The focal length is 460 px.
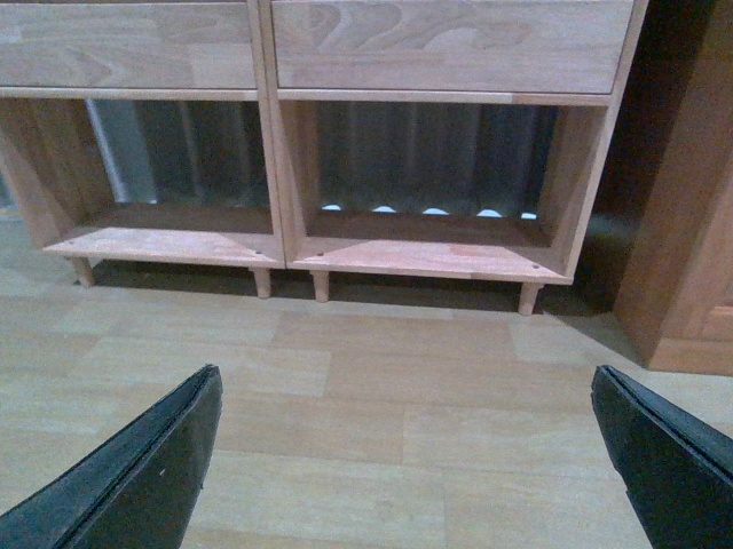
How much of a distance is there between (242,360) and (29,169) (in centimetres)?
66.1

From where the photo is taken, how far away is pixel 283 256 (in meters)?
1.013

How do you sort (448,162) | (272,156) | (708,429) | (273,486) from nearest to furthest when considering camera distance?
1. (708,429)
2. (273,486)
3. (272,156)
4. (448,162)

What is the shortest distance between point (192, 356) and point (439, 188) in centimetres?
71.0

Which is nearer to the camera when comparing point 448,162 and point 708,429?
point 708,429

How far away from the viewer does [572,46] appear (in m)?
0.712

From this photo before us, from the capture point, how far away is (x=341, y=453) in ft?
2.324

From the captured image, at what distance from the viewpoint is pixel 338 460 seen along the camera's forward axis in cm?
69.9

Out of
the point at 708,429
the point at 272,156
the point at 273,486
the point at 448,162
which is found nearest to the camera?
the point at 708,429

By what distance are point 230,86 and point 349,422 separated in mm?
627

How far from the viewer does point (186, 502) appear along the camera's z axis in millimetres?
84

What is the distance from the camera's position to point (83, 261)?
1.091 m

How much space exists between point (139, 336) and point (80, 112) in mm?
607

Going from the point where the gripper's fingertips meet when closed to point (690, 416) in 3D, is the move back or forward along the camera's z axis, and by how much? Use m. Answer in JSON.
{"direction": "back", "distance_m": 0.021}

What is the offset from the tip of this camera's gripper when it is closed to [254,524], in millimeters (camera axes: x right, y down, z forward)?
(-160, 311, 515)

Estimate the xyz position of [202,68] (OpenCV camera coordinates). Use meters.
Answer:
(-0.290, -0.375, 0.800)

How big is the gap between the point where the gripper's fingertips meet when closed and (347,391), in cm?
74.3

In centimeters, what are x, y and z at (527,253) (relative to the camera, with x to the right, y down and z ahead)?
(36.8, -6.0, 104.0)

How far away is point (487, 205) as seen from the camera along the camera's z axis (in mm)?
1180

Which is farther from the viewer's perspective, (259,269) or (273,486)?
(259,269)

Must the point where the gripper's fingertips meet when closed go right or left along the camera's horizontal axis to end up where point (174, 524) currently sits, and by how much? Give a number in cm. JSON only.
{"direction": "left", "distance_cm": 4.3}

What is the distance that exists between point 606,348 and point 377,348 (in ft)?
1.530

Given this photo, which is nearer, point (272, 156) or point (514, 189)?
point (272, 156)

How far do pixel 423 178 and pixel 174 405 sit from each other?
44.41 inches

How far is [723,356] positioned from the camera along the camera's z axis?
84.5 cm

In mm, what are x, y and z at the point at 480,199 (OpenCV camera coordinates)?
(294, -207, 1175)

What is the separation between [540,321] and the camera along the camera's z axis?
987 millimetres
